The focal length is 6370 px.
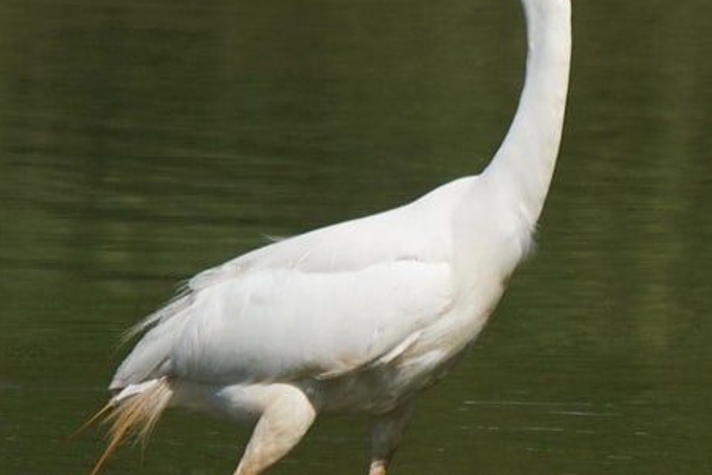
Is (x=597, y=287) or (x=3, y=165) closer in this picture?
(x=597, y=287)

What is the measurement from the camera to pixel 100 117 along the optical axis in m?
32.4

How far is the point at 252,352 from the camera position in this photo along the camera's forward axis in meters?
18.6

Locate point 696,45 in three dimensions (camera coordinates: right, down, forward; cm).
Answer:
(205, -116, 3830)

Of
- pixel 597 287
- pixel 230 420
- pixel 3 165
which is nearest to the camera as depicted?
pixel 230 420

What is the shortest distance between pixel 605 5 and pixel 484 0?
0.95 meters

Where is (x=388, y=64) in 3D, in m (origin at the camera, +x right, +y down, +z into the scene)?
(0.18, -0.99, 36.24)

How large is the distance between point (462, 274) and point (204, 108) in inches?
574

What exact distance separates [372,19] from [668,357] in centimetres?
1641

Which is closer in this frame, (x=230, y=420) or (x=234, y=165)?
(x=230, y=420)

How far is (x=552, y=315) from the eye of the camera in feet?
79.6

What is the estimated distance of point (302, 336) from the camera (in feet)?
60.5

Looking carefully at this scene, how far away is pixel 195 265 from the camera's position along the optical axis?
1015 inches

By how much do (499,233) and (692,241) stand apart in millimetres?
8854

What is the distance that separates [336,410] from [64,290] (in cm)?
594

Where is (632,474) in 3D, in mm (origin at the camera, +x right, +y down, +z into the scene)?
(852, 730, 19645)

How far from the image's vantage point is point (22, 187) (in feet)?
94.6

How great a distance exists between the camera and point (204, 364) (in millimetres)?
18772

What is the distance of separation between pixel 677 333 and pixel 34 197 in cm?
530

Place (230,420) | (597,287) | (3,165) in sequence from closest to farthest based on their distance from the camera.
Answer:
(230,420), (597,287), (3,165)

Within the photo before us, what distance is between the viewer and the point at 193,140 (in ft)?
103

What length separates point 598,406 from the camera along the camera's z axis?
70.2ft

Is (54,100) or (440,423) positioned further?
(54,100)
